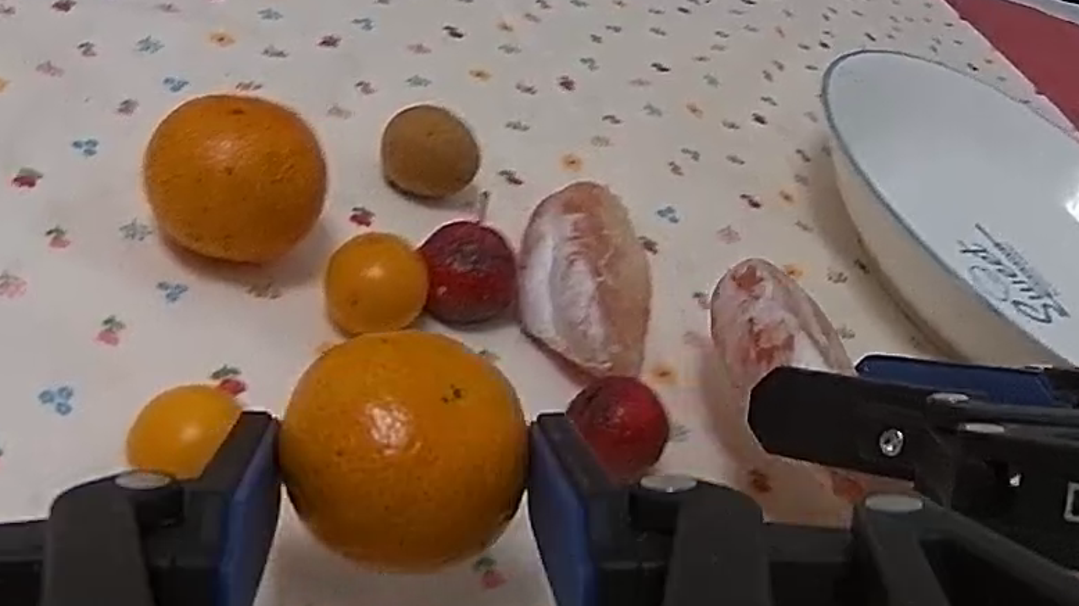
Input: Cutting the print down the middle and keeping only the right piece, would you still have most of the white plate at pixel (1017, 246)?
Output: yes
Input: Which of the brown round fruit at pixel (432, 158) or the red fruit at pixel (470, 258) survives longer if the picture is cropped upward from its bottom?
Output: the brown round fruit
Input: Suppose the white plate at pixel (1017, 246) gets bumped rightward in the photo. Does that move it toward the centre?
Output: no
